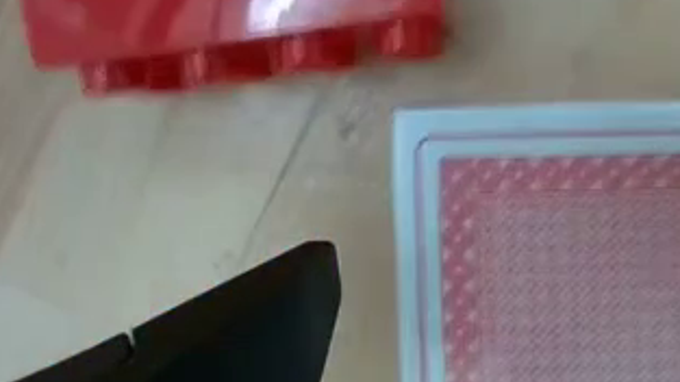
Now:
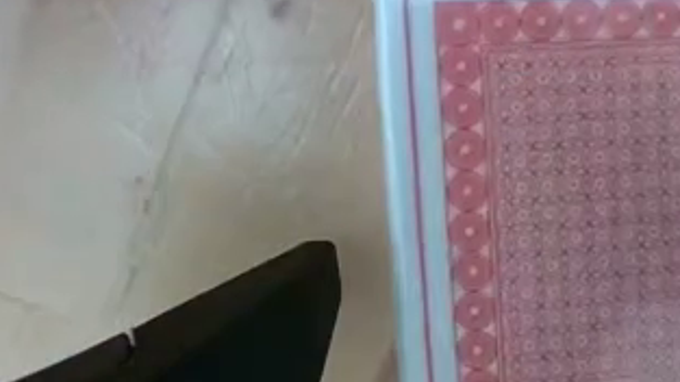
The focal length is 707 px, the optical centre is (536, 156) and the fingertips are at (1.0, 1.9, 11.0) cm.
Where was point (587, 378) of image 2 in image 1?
out of view
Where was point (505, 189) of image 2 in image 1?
[488, 301]
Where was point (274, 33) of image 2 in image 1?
[340, 148]
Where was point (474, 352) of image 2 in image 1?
out of view
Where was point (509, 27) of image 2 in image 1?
[495, 178]
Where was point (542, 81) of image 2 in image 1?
[519, 220]
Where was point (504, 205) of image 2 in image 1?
[487, 313]
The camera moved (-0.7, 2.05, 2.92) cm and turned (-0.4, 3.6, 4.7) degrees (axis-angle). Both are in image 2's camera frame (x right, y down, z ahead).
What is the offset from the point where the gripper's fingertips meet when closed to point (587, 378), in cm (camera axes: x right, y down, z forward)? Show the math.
Match in image 1: out of view, so can't triangulate
Depth by eye ≈ 10.6 cm
Right of the camera = (x - centre x) × depth / focal length = (587 - 536) × 10.6 / 707 = 0.8 cm
Down from the camera = (y - centre y) × depth / focal length = (378 - 156) × 10.6 / 707 = 3.3 cm
Offset = (right, down, depth) - fingertips = (0.8, 3.3, 10.6) - (1.0, 1.9, 11.0) = (-0.2, 1.4, -0.4) cm
Is that point where the fingertips would close? maybe
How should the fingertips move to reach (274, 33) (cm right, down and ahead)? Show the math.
Match in image 1: (340, 148)
Lens distortion: small
With the camera's turn undone = (340, 148) rotated by (0.4, -3.6, -4.7) degrees = (291, 161)
Shift in y = 161 - 33 = 128 px
Pixels from centre = 161 - 156 = 5 px
Depth = (focal length × move down - pixels from centre × move ahead) / shift = (707 × 2.05 - 5 × 2.92) / 128 = (1449.35 - 14.6) / 128 = 1434.75 / 128 = 11.2 cm
Right of the camera = (x - centre x) × depth / focal length = (274 - 536) × 11.2 / 707 = -4.2 cm
Down from the camera = (y - centre y) × depth / focal length = (33 - 156) × 11.2 / 707 = -1.9 cm
Offset = (right, down, depth) - fingertips = (-4.2, -1.9, 11.2) - (1.0, 1.9, 11.0) = (-5.2, -3.8, 0.2) cm
Is that point where the fingertips would close? no
